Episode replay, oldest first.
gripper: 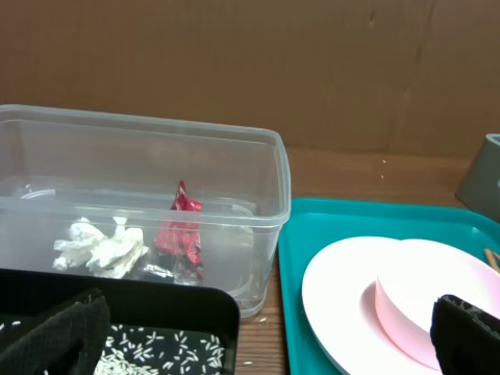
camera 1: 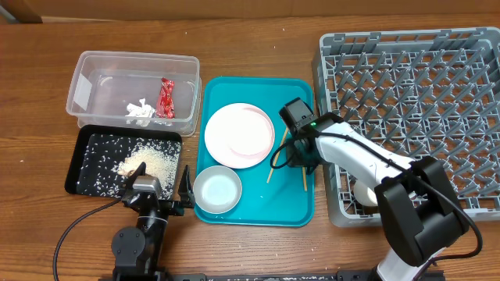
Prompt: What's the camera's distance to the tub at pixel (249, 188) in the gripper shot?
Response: 41.7 cm

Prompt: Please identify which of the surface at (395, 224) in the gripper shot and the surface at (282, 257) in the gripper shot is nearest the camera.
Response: the surface at (282, 257) in the gripper shot

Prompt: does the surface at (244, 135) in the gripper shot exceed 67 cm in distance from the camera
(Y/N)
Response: N

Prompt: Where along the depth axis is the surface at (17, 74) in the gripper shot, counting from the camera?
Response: 56.6 cm

